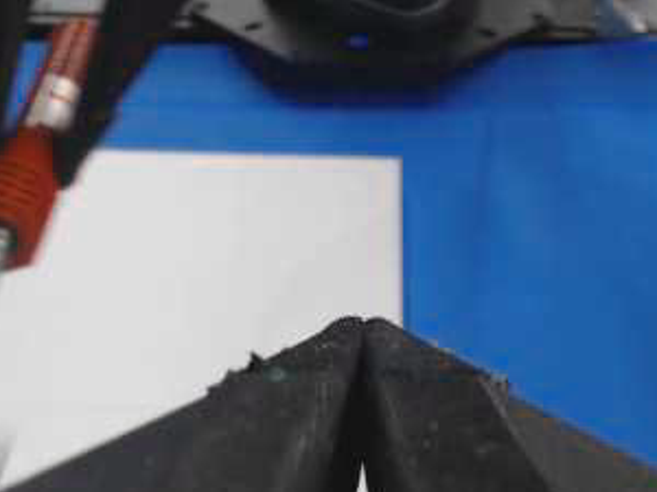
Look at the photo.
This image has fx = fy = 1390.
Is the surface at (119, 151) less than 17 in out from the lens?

No.

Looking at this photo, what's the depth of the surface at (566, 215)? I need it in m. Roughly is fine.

0.67 m.

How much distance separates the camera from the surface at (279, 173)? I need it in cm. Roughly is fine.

69 cm.

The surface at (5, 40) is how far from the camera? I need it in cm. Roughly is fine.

39 cm.

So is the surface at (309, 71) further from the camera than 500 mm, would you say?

Yes.

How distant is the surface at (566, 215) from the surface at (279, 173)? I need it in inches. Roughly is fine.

6 in.

